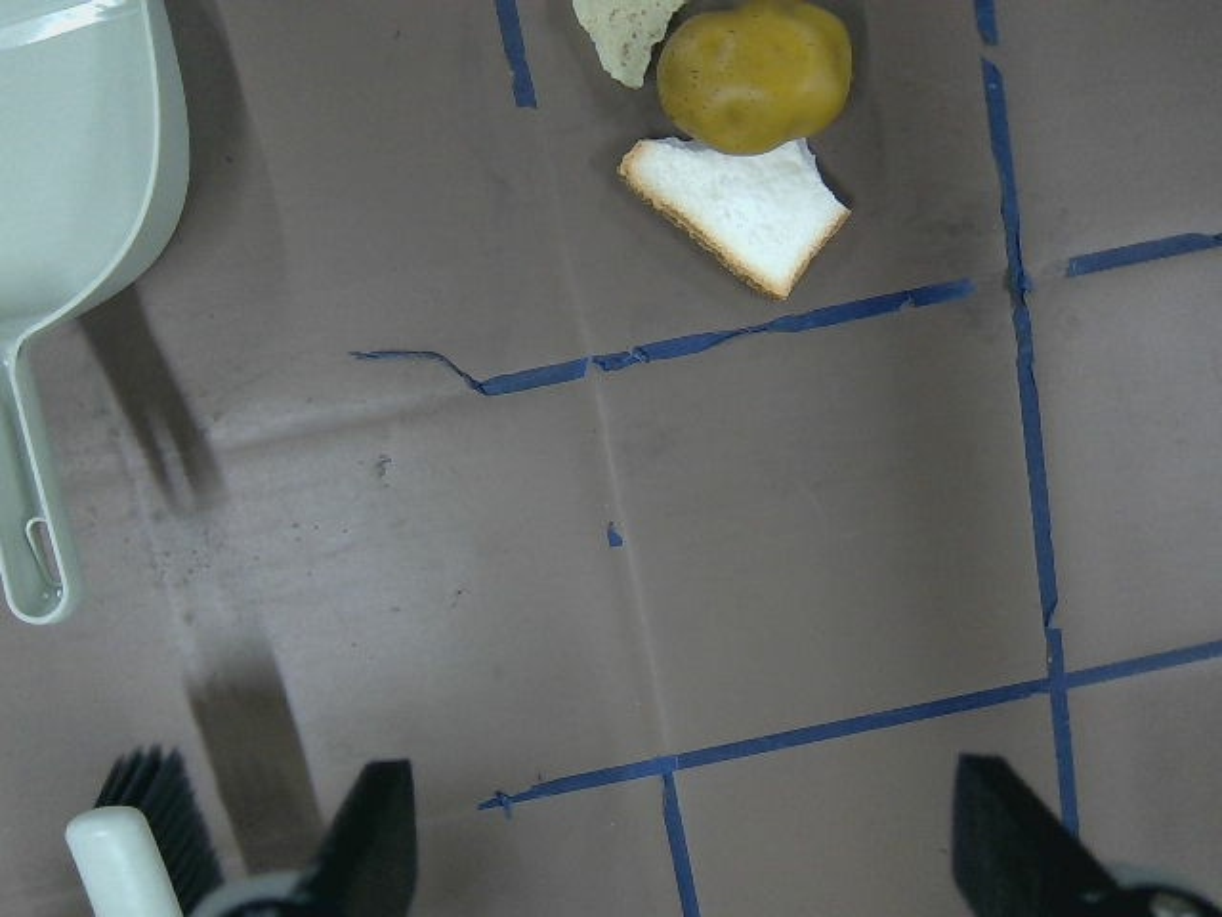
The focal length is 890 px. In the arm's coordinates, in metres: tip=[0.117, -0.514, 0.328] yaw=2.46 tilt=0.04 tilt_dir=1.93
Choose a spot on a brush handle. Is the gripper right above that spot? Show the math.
Brush handle: pixel (111, 845)
Spot straight below the gripper: (616, 484)
Error right in the image ≈ -0.223 m
Error up in the image ≈ -0.130 m
Image right, in the arm's axes = (cos(yaw), sin(yaw)) = (cos(2.46), sin(2.46)) = (-0.777, 0.630)
Image up, in the arm's axes = (-sin(yaw), cos(yaw)) = (-0.630, -0.777)
Move = error right × image right + error up × image up = -0.223 × (-0.777, 0.630) + (-0.130) × (-0.630, -0.777) = (0.255, -0.039) m
New position = tip + move = (0.117, -0.514) + (0.255, -0.039) = (0.372, -0.553) m
Distance to move = √(0.255² + (-0.039)²) = 0.258 m
Lined up (within 0.02 m)? 0.258 ≥ 0.02, so no
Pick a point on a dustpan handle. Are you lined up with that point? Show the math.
Dustpan handle: pixel (41, 574)
Spot straight below the gripper: (616, 484)
Error right in the image ≈ -0.270 m
Error up in the image ≈ -0.021 m
Image right, in the arm's axes = (cos(yaw), sin(yaw)) = (cos(2.46), sin(2.46)) = (-0.777, 0.630)
Image up, in the arm's axes = (-sin(yaw), cos(yaw)) = (-0.630, -0.777)
Move = error right × image right + error up × image up = -0.270 × (-0.777, 0.630) + (-0.021) × (-0.630, -0.777) = (0.223, -0.154) m
New position = tip + move = (0.117, -0.514) + (0.223, -0.154) = (0.340, -0.668) m
Distance to move = √(0.223² + (-0.154)²) = 0.271 m
Lined up (within 0.02 m)? 0.271 ≥ 0.02, so no
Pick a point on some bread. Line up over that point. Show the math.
Bread: pixel (760, 211)
Spot straight below the gripper: (616, 484)
Error right in the image ≈ 0.077 m
Error up in the image ≈ 0.142 m
Image right, in the arm's axes = (cos(yaw), sin(yaw)) = (cos(2.46), sin(2.46)) = (-0.777, 0.630)
Image up, in the arm's axes = (-sin(yaw), cos(yaw)) = (-0.630, -0.777)
Move = error right × image right + error up × image up = 0.077 × (-0.777, 0.630) + 0.142 × (-0.630, -0.777) = (-0.149, -0.062) m
New position = tip + move = (0.117, -0.514) + (-0.149, -0.062) = (-0.032, -0.576) m
Distance to move = √((-0.149)² + (-0.062)²) = 0.161 m
Lined up already (within 0.02 m)? 0.161 ≥ 0.02, so no
